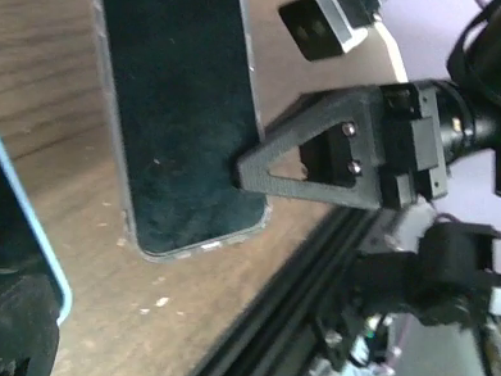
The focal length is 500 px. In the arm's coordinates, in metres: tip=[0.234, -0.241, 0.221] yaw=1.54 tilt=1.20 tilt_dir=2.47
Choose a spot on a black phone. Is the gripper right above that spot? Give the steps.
Black phone: pixel (171, 12)
Going straight down, the gripper lands: left of the picture
Error right in the picture ~ 0.047 m
Error up in the picture ~ 0.134 m
Picture right, in the arm's axes = (cos(yaw), sin(yaw)) = (cos(1.54), sin(1.54)) = (0.031, 1.000)
Picture up, in the arm's axes = (-sin(yaw), cos(yaw)) = (-1.000, 0.031)
Move = error right * picture right + error up * picture up = 0.047 * (0.031, 1.000) + 0.134 * (-1.000, 0.031) = (-0.133, 0.051) m
New position = tip + move = (0.234, -0.241) + (-0.133, 0.051) = (0.101, -0.190) m
Length of the move = sqrt((-0.133)**2 + 0.051**2) = 0.142 m
Lined up (within 0.02 m)? 0.142 >= 0.02, so no
